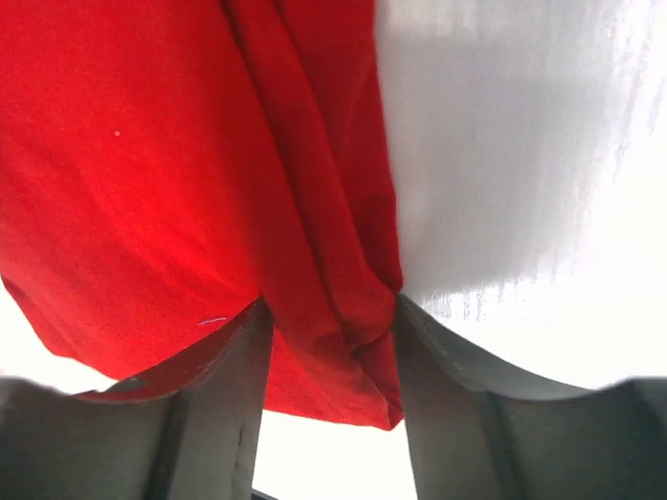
Input: Does the red cloth @ (x=344, y=314) lie beyond 70 mm of the camera? Write 1 for yes and 0 for no.
Output: 1
Input: What's the distance to the point at (x=128, y=256) from the camera position?
Output: 174 mm.
Input: distance camera the point at (x=535, y=317)
Output: 134 mm.
Input: Which would the camera see as farther away: the point at (x=424, y=121) or the point at (x=116, y=104)?
Output: The point at (x=116, y=104).
Input: How far does the camera sit from the point at (x=606, y=232)?
Output: 110 mm.
Input: The red cloth @ (x=344, y=314) and the point at (x=377, y=449): distance?
Output: 139 mm.
Input: Based on this photo, what's the distance between the point at (x=128, y=256) and the point at (x=435, y=130)?
Output: 138 mm.
